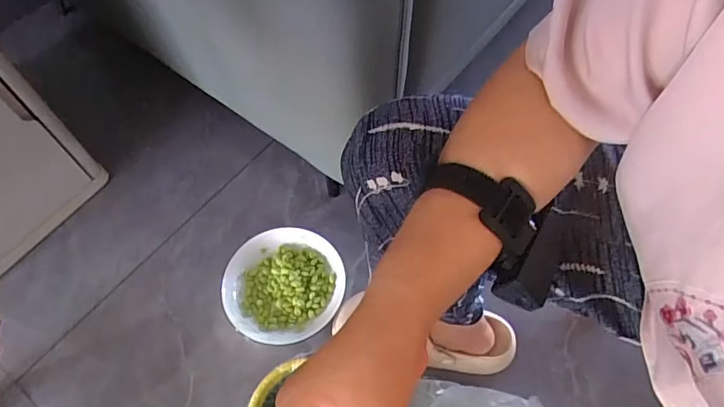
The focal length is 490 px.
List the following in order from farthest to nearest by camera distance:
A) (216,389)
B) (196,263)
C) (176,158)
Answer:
(176,158) → (196,263) → (216,389)

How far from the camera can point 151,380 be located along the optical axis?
27.91 inches

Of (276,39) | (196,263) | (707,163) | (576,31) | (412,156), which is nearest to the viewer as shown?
(707,163)

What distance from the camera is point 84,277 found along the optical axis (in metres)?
0.81

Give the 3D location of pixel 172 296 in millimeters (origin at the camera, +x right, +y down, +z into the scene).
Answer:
(-297, 145, 765)

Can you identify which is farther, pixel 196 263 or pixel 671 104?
pixel 196 263

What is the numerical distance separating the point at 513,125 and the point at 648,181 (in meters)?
0.09

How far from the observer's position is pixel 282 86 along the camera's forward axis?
0.64 meters

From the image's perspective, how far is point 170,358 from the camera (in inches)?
28.62

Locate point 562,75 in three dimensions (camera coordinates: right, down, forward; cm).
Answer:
(12.2, -7.8, 29.9)

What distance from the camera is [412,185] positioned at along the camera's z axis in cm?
36.8

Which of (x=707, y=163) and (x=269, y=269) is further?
(x=269, y=269)

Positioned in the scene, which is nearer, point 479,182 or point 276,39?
point 479,182

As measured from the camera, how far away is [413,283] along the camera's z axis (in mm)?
267

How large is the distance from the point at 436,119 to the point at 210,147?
654mm

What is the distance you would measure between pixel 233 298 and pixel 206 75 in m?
0.33

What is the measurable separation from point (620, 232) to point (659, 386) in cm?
12.2

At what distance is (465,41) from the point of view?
2.652ft

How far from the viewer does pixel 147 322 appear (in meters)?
0.75

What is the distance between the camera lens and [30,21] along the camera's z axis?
1137mm

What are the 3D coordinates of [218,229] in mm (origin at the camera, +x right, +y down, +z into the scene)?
(-242, 44, 826)

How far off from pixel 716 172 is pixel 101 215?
34.39 inches

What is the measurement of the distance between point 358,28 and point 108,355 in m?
0.59
